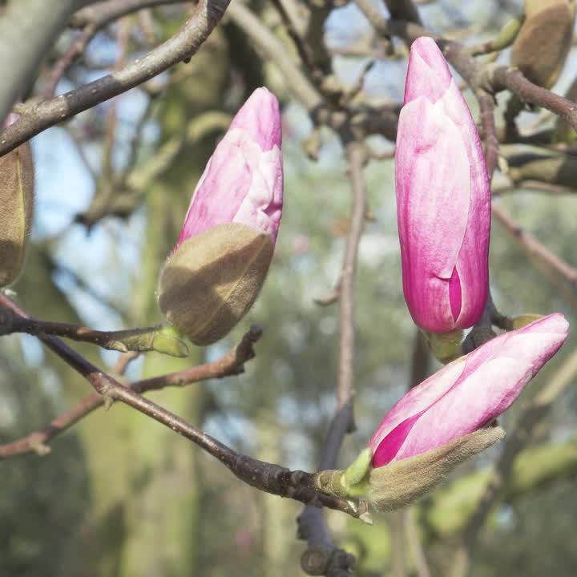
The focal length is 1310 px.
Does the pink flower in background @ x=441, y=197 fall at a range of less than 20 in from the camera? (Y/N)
Y

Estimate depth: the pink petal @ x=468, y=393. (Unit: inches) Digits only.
12.7

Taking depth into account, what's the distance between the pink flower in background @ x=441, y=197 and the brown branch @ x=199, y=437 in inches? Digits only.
3.5

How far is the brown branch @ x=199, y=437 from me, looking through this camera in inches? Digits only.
13.6

